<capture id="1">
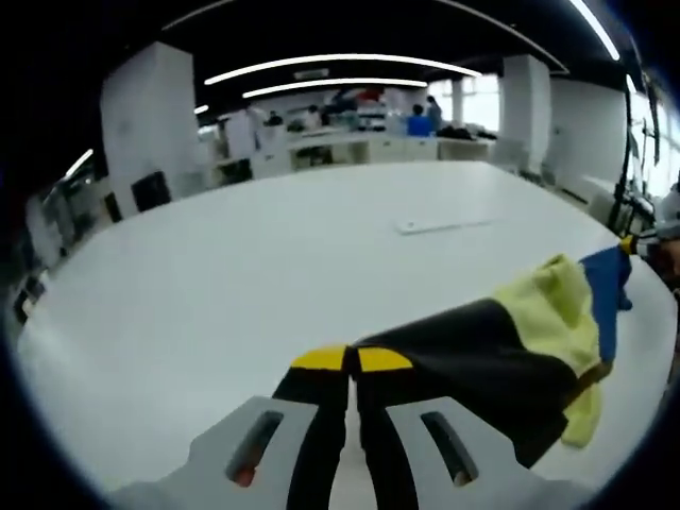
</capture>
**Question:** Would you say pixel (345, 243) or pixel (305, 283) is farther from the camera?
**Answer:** Looking at pixel (345, 243) and pixel (305, 283), the one further back is pixel (345, 243).

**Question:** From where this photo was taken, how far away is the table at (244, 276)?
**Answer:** From the viewpoint of this photo, the table at (244, 276) is 317 mm away.

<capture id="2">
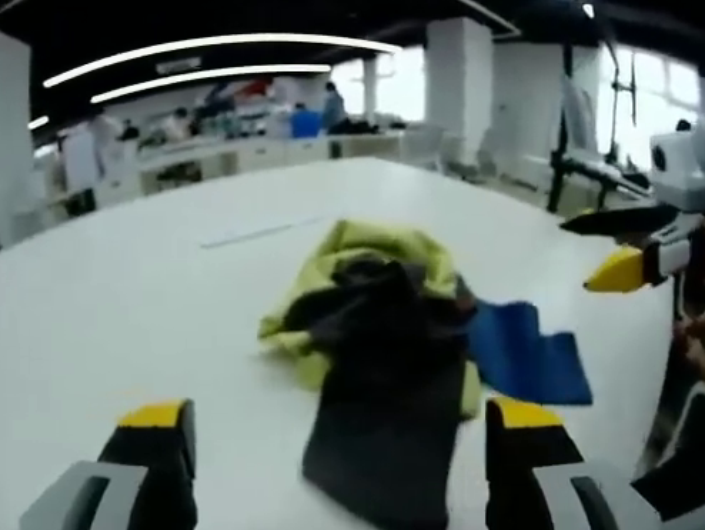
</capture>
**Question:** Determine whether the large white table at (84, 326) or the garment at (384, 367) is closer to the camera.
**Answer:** Between the large white table at (84, 326) and the garment at (384, 367), the lens is nearest to the garment.

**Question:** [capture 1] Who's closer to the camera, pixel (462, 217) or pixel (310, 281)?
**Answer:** Of the two, pixel (462, 217) and pixel (310, 281), the one nearest the camera is pixel (310, 281).

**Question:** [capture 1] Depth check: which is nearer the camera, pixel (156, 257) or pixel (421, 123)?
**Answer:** Measured from the camera, the closer of pixel (156, 257) and pixel (421, 123) is pixel (156, 257).

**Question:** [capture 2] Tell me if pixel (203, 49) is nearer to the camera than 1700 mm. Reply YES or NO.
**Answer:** NO.

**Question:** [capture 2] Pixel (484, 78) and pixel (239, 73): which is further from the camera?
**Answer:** Comparing how far pixel (484, 78) and pixel (239, 73) are from the camera, the farther is pixel (239, 73).

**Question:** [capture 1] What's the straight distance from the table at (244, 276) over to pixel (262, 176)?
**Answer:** Between the table at (244, 276) and pixel (262, 176), the distance is 1874 mm.

